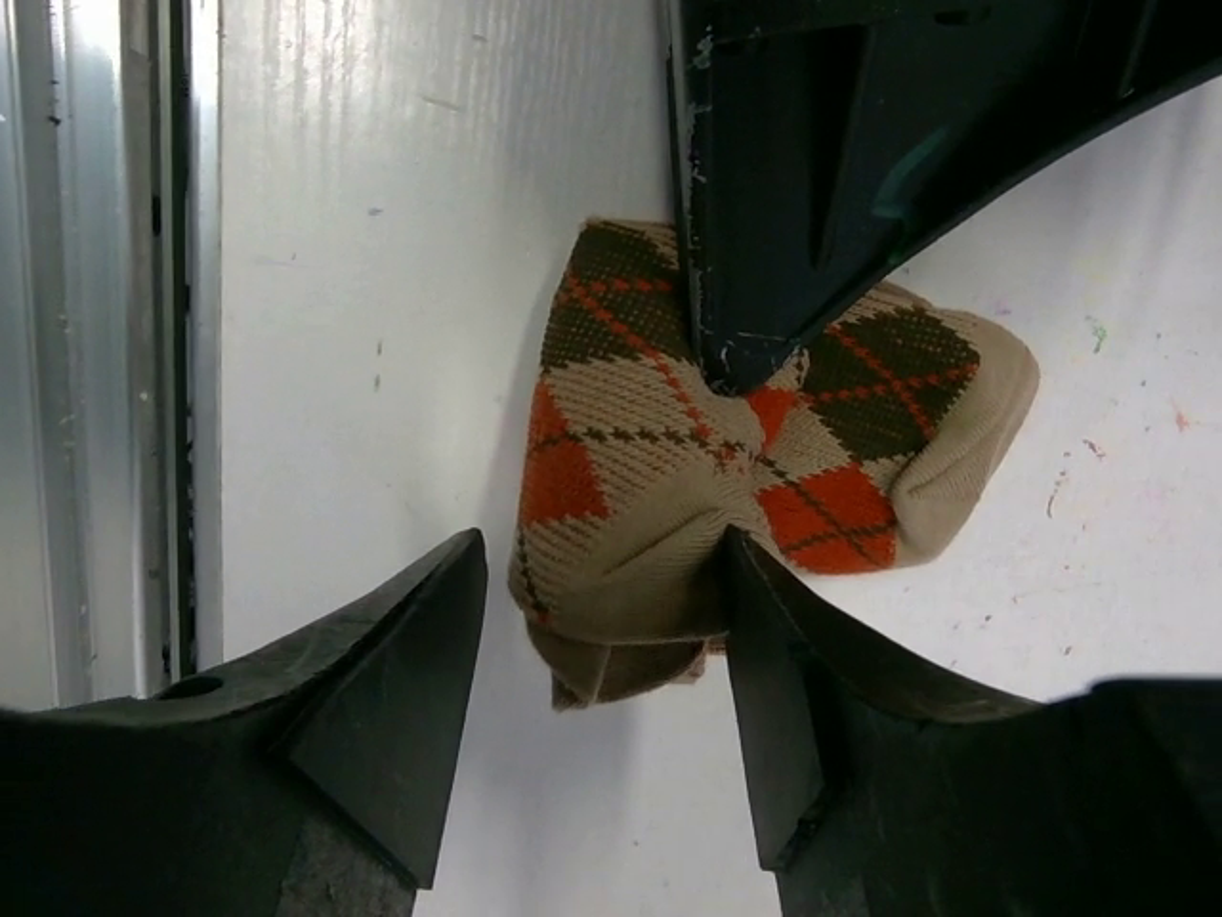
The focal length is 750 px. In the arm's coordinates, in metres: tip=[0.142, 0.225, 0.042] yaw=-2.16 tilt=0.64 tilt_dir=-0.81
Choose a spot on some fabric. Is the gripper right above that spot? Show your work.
Fabric: at (860, 459)
Going straight down, the gripper lands at: (599, 547)
Offset right in the image ≈ 0.059 m
Offset up in the image ≈ 0.013 m
Image right, in the arm's axes = (cos(yaw), sin(yaw)) = (cos(-2.16), sin(-2.16)) = (-0.556, -0.831)
Image up, in the arm's axes = (-sin(yaw), cos(yaw)) = (0.831, -0.556)
Move = offset right · image right + offset up · image up = 0.059 · (-0.556, -0.831) + 0.013 · (0.831, -0.556) = (-0.022, -0.056) m
New position = tip + move = (0.142, 0.225) + (-0.022, -0.056) = (0.120, 0.169) m
Distance to move = √((-0.022)² + (-0.056)²) = 0.060 m
Lined up (within 0.02 m)? 0.060 ≥ 0.02, so no
